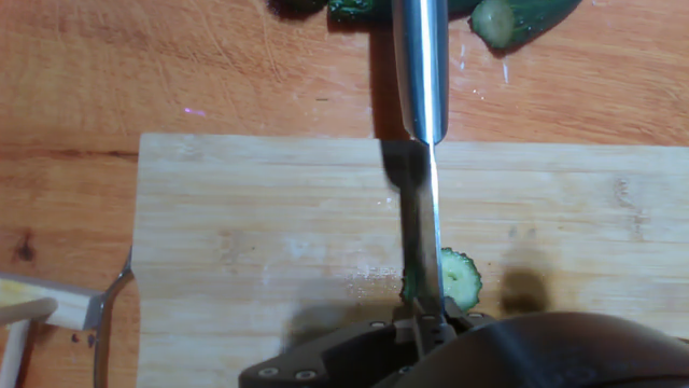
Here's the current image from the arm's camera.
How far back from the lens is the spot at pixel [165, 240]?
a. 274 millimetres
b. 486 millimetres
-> a
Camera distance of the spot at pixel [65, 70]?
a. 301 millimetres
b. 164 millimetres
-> a
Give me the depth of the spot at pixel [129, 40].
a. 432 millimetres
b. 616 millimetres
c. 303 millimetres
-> c
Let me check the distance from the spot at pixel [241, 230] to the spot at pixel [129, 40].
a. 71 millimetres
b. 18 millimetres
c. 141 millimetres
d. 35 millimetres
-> c
